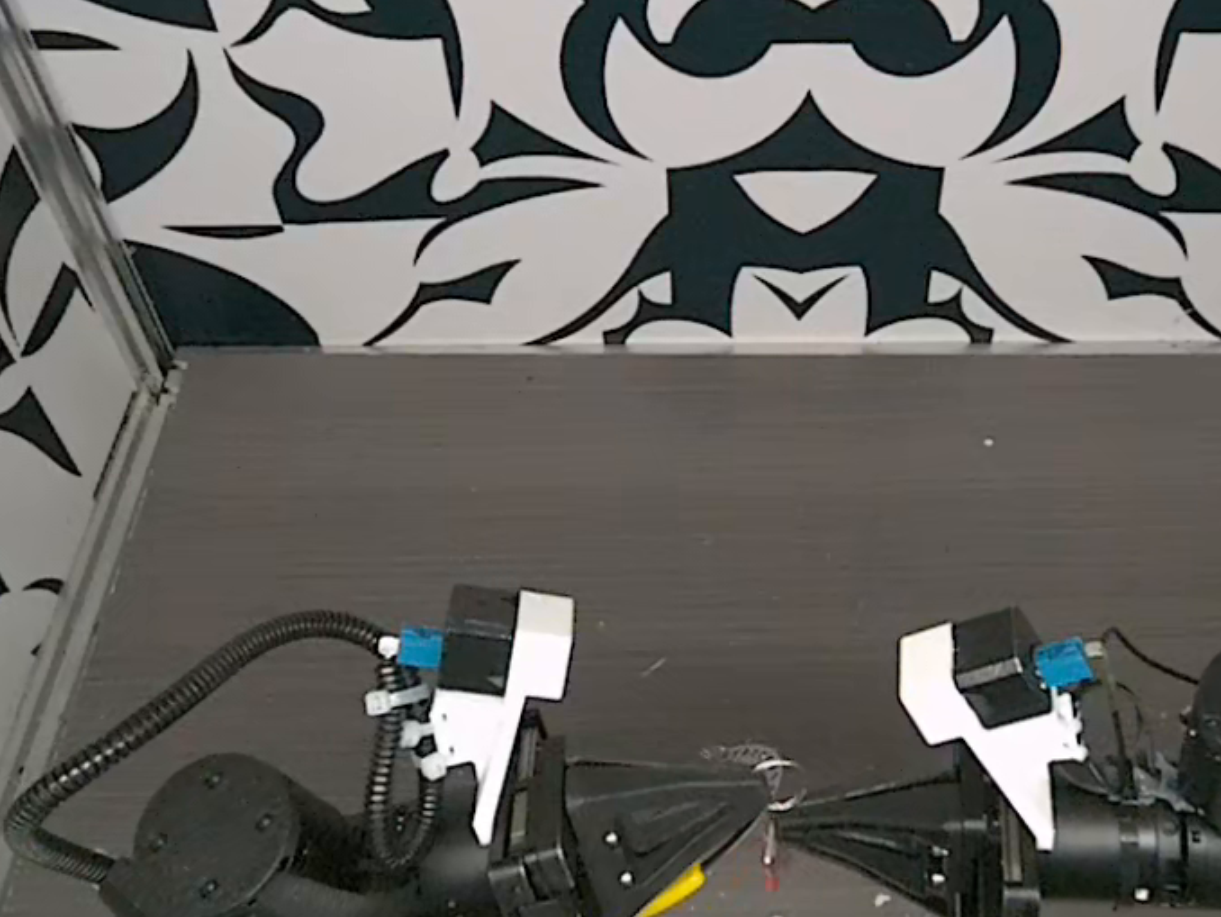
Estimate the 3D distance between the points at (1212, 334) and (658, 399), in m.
0.519
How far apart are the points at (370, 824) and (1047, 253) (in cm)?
88.1
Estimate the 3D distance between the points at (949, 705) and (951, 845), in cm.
7.1
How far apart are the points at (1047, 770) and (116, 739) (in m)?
0.329
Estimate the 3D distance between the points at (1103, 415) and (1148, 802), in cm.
75.5
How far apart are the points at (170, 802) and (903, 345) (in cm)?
89.5
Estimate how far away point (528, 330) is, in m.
1.255
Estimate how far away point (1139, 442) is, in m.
1.208
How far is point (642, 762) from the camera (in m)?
0.538
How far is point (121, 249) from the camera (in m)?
1.178
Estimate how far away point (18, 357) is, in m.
1.066
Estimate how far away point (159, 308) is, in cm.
123.4
